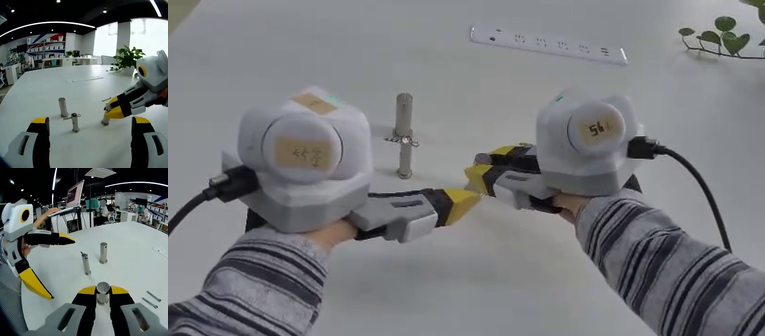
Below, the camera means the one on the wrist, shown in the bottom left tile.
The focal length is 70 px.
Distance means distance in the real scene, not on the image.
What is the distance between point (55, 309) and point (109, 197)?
6.492 metres

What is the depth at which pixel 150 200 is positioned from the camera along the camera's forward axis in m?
2.413

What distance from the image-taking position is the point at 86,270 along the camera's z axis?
0.617 feet

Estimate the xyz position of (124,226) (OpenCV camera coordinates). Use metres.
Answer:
(0.341, -0.224, 0.540)

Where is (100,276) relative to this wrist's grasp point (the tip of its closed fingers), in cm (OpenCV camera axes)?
(1.3, -0.1, 6.5)

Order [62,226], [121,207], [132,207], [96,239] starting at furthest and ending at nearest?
[121,207] → [132,207] → [62,226] → [96,239]

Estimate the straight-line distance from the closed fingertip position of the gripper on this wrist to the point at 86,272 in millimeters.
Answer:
77

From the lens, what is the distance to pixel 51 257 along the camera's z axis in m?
0.285

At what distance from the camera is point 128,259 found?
21.9 centimetres

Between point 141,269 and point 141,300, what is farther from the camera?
point 141,269

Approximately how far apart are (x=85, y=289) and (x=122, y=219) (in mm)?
3517

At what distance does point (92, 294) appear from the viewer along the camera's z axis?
3.13 inches

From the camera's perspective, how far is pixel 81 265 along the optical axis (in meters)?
0.231

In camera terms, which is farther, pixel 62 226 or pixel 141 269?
pixel 62 226

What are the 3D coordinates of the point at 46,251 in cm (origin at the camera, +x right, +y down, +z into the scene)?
(-18.9, -0.3, 33.5)

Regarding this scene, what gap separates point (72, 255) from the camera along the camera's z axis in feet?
0.919

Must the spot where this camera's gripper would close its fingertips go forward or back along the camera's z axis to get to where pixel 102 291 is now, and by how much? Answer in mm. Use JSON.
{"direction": "back", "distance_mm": 28}

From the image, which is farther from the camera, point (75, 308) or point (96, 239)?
point (96, 239)

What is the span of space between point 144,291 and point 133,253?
0.166 meters

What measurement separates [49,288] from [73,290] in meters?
0.072

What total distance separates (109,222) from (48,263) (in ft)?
7.741

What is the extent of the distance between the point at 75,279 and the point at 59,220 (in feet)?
5.974

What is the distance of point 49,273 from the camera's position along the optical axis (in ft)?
0.711

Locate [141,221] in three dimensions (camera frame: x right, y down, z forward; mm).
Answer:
(2981, -1709, 2800)

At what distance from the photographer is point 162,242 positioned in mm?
281

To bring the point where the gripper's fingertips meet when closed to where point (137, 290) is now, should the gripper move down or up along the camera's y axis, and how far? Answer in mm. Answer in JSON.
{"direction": "down", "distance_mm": 30}

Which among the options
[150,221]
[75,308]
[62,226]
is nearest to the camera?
[75,308]
